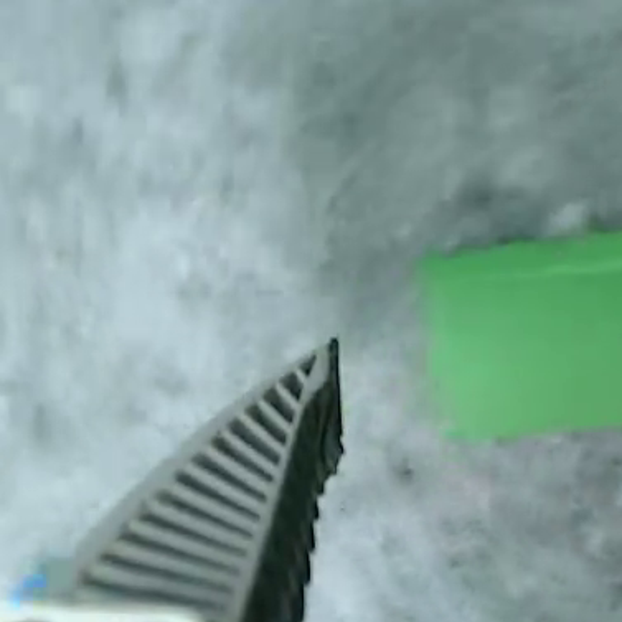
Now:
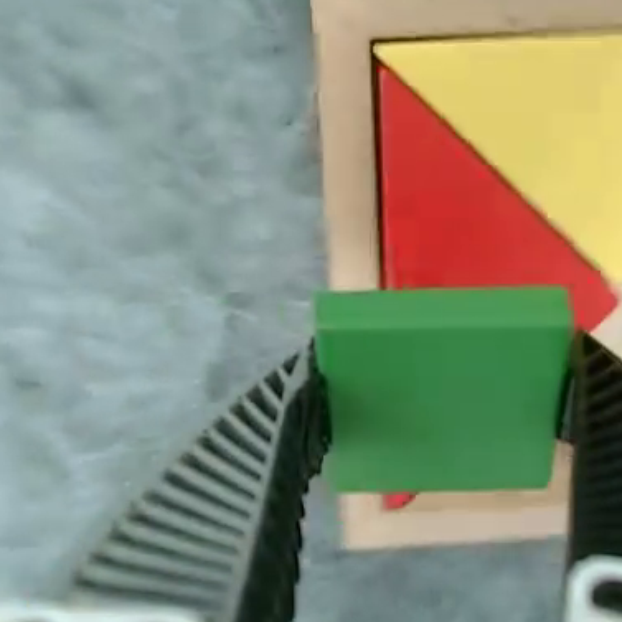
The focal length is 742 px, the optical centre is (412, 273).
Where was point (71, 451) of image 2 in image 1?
[417, 527]
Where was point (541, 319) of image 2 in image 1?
moved
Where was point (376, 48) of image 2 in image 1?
out of view
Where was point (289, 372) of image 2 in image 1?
on the gripper
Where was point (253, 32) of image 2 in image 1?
out of view
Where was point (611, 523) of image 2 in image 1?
on the gripper
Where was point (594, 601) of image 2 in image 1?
on the gripper
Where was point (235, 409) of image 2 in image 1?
on the gripper
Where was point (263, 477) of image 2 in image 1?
on the gripper
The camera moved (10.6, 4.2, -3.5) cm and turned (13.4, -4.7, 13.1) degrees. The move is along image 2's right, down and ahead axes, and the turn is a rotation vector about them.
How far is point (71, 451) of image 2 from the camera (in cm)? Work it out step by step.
In image 1: (417, 527)
Lens distortion: small
With the camera's turn undone = (417, 527) rotated by (-13.4, 4.7, -13.1) degrees = (568, 727)
Shift in x = 568 - 71 = 497 px
Pixels from centre = 568 - 412 = 156 px
Depth = (focal length * move right - pixels from centre * move ahead) / shift = (742 * 10.6 - 156 * (-3.5)) / 497 = (7865.2 - (-546)) / 497 = 8411.2 / 497 = 16.9 cm
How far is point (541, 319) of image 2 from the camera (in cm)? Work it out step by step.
In image 1: it moved, so can't triangulate
Estimated depth: about 11.0 cm
